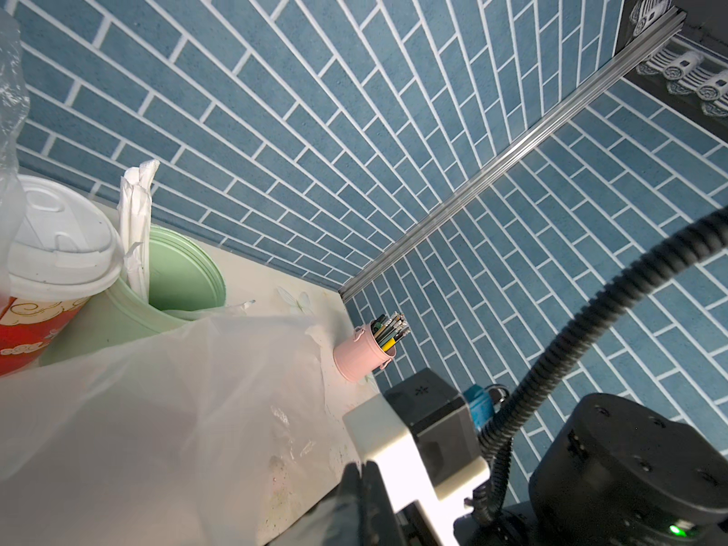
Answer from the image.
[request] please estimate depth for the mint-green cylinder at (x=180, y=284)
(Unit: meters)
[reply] 0.337 meters
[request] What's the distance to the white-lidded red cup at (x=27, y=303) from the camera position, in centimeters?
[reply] 18.8 centimeters
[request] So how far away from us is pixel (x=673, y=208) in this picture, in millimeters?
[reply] 609 millimeters
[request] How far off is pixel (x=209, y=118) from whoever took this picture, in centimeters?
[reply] 46.8 centimeters
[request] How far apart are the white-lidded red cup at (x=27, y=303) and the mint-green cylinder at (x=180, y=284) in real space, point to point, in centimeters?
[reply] 14.9 centimeters
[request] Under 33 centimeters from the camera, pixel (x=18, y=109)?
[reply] yes
